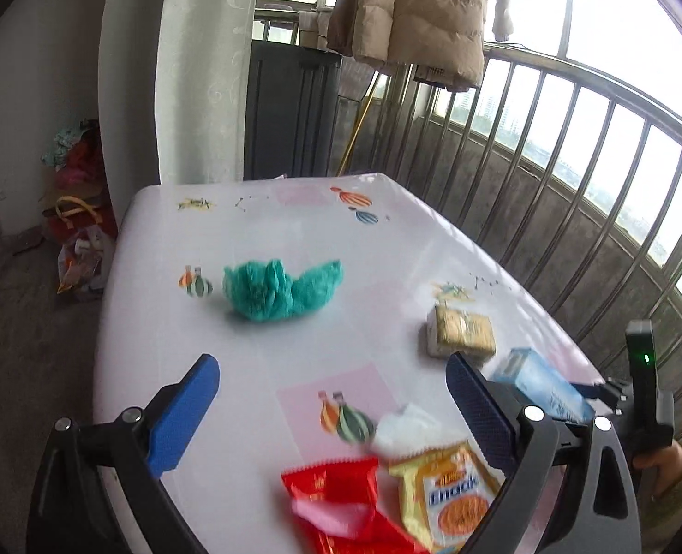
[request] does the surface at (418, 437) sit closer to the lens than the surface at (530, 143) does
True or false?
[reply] true
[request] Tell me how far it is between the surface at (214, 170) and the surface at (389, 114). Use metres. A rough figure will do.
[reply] The distance is about 1.24 meters.
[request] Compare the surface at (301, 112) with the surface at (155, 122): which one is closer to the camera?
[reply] The nearer one is the surface at (155, 122).
